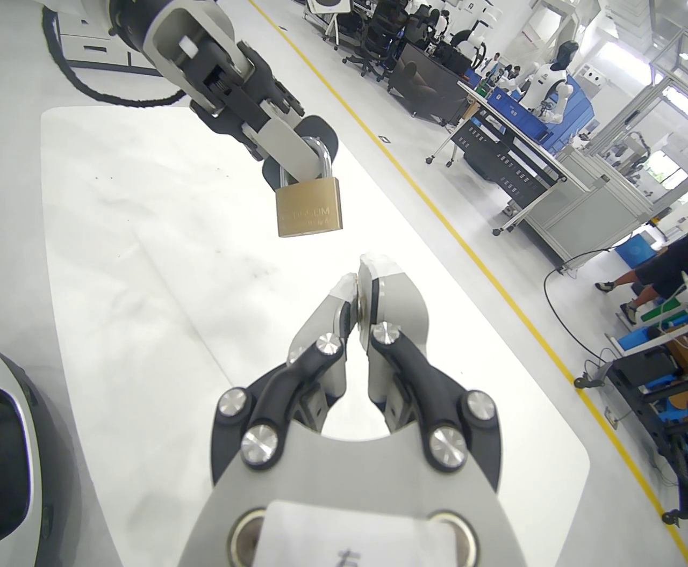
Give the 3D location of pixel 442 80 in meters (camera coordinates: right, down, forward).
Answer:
(1.482, -2.920, 3.773)

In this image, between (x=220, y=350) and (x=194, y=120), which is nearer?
(x=220, y=350)

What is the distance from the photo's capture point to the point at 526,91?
8.931ft

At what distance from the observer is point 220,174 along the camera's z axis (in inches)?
17.70

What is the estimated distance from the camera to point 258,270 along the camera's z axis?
0.373 meters

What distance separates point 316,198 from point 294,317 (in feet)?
0.691

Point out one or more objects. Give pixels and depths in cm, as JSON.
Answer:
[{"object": "table", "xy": [134, 278], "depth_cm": 30.0}, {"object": "padlock", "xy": [310, 206], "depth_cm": 18.7}]

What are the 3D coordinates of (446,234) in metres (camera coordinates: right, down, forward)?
(0.837, -0.312, 2.108)

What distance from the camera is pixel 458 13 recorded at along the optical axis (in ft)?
12.575

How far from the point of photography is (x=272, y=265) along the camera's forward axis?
15.27 inches

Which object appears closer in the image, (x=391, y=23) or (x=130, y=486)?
(x=130, y=486)

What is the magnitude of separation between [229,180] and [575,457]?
2.538ft

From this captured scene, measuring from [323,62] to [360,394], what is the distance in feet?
15.458

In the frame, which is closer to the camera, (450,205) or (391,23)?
(450,205)

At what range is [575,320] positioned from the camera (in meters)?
2.141

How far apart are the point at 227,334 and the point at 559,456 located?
554 millimetres

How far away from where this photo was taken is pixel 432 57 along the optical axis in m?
3.754

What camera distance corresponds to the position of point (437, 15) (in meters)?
3.966
